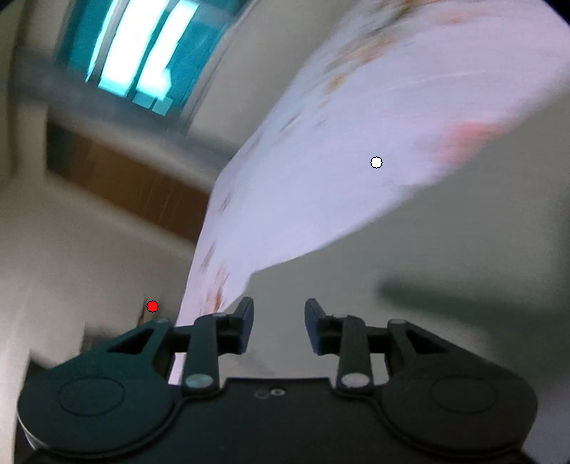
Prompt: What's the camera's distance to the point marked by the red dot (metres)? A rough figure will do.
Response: 2.3

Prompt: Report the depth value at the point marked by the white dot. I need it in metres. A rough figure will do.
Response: 0.3

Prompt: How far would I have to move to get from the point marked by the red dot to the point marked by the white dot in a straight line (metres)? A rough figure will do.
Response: 2.5

